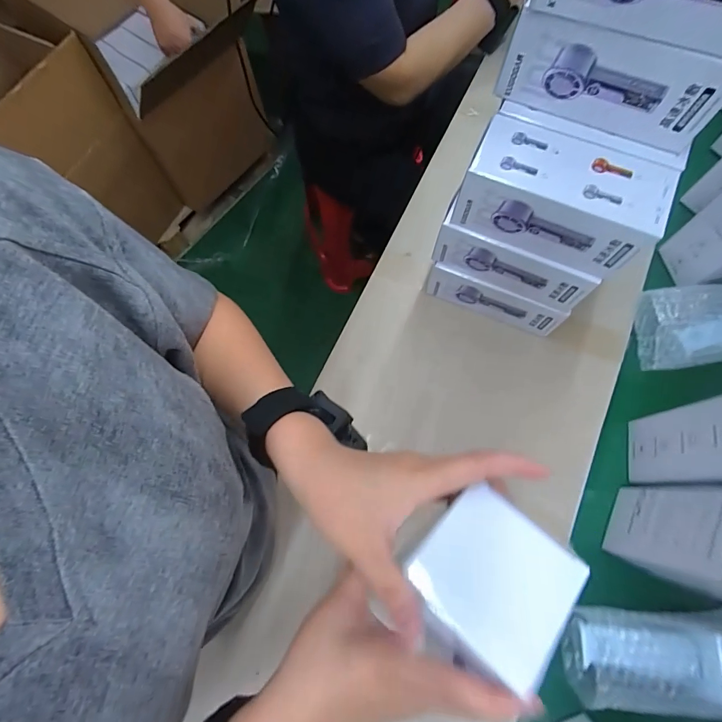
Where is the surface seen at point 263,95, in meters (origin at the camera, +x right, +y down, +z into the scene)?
(-0.235, -0.641, 0.957)

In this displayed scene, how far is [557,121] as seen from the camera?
1.133 ft

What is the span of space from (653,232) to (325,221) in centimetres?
112.5

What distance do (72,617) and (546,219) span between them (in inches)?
15.81

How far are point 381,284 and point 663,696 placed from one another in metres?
0.506

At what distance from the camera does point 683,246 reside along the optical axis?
504 mm

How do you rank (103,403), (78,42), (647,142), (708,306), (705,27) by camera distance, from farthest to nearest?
(78,42), (708,306), (647,142), (705,27), (103,403)

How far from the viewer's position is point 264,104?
0.987 m

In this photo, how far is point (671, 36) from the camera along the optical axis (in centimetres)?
26.9

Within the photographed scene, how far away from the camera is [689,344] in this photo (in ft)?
1.568

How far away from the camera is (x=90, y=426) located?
6.28 inches

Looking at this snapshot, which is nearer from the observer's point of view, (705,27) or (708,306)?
(705,27)

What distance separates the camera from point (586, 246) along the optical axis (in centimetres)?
35.0

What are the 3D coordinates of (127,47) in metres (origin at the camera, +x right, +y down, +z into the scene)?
(-0.679, -0.913, 1.152)

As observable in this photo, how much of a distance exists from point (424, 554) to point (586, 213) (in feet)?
0.954

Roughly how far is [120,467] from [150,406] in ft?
0.096

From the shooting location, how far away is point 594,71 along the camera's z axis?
306 millimetres

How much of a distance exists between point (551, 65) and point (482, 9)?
42.6 centimetres

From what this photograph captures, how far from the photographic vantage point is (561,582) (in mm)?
196

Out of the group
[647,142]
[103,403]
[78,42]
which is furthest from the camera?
[78,42]

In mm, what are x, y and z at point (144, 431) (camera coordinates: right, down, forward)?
(-97, 32, 177)

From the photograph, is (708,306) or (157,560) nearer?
(157,560)

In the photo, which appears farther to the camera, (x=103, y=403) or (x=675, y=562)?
(x=675, y=562)
